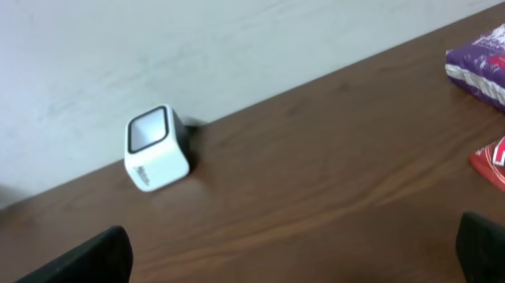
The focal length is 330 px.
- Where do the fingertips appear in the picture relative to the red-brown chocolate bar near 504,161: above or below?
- In the picture, the fingertips are below the red-brown chocolate bar near 504,161.
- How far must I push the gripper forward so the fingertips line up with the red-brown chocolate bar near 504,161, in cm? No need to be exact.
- Around 17 cm forward.
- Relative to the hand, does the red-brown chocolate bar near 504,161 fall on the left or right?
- Right!
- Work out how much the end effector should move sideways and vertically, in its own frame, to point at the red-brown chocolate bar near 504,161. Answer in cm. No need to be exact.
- Move 19 cm right and 7 cm down.
